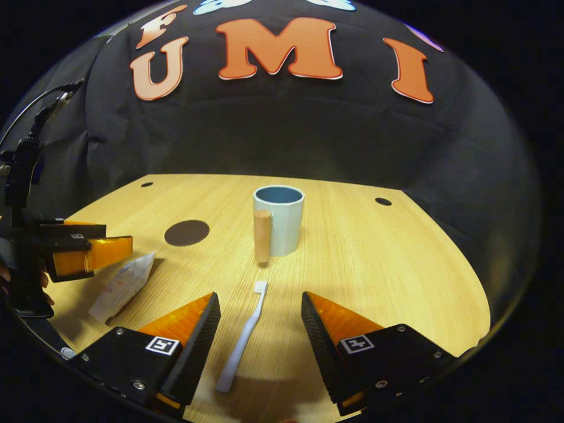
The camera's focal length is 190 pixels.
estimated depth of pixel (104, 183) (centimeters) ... 58
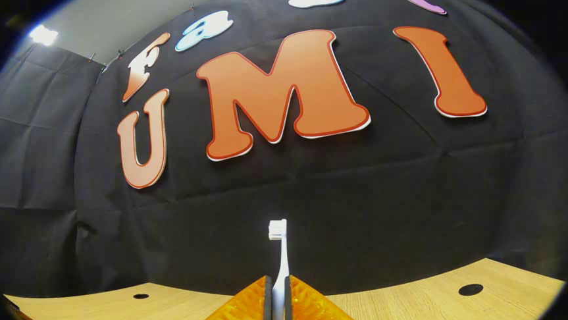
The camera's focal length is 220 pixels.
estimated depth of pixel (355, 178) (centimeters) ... 40
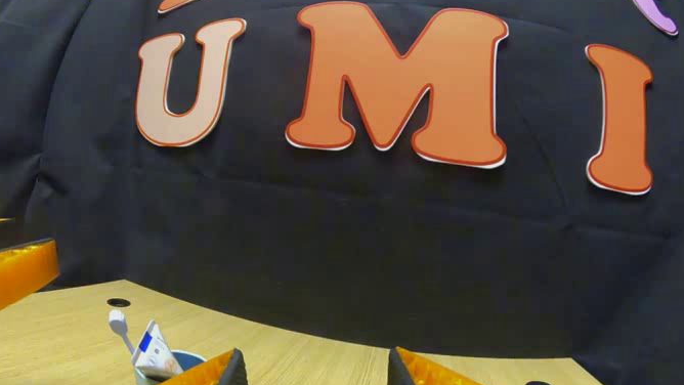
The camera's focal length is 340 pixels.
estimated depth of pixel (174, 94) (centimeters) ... 57
